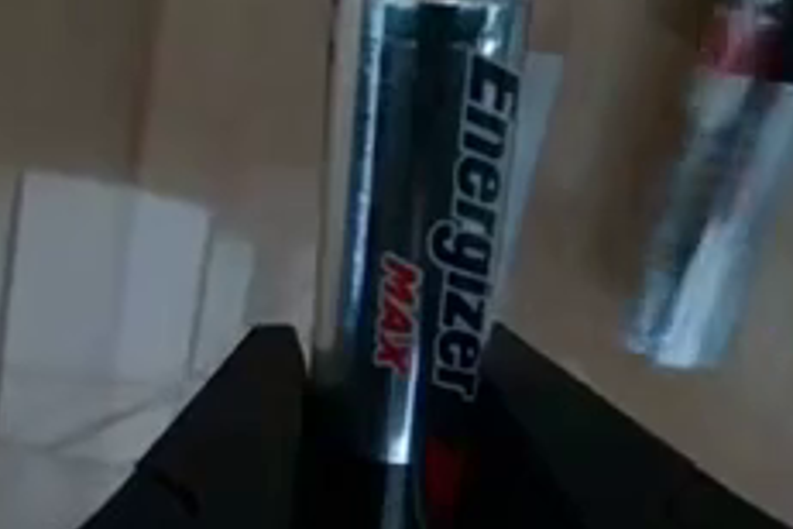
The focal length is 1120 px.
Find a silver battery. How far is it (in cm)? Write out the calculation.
Position in the image: (430, 228)
Opposite edges: (320, 273), (491, 287)
Span in pixels = √((491 − 320)² + (287 − 273)²) = 172 px
Physical span ≈ 1.3 cm
Depth = focal length × physical span ÷ span in pixels = 1120 × 1.3 ÷ 172 = 8.5 cm
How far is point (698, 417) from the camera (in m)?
0.164
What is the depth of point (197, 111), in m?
0.132
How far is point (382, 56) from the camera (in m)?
0.076
